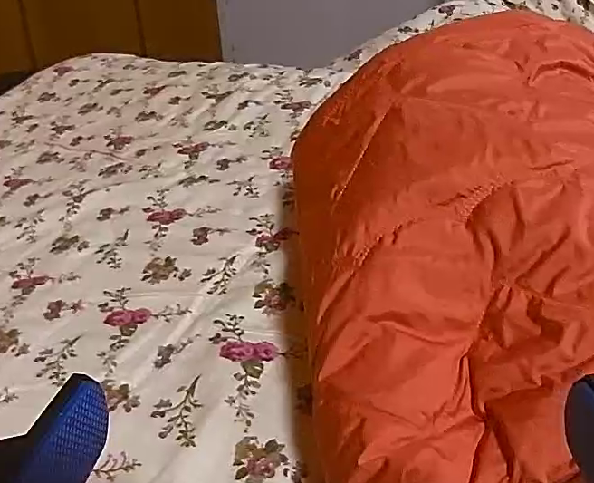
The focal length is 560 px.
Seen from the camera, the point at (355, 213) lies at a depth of 26.3 cm.
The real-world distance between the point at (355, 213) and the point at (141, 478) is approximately 16.7 cm.
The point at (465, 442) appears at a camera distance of 19.1 cm.
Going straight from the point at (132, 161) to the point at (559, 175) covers 40.9 cm.
